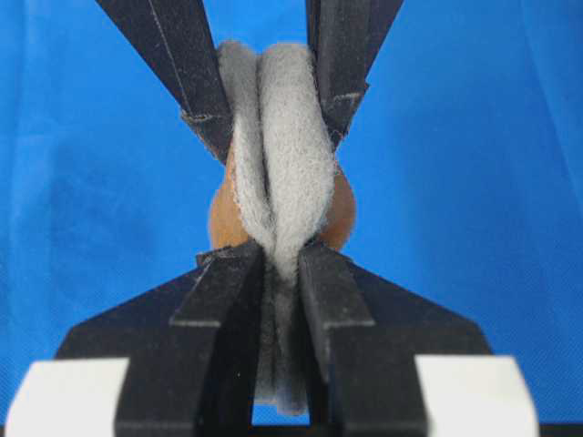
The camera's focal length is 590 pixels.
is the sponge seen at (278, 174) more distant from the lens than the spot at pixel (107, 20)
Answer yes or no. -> No.
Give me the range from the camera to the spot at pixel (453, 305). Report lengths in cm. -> 28 cm.
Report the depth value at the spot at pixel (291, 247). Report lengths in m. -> 0.14 m.
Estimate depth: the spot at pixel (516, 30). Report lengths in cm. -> 34 cm.
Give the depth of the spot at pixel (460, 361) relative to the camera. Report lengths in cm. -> 7 cm.
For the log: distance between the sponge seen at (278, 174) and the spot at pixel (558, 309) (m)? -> 0.19 m.
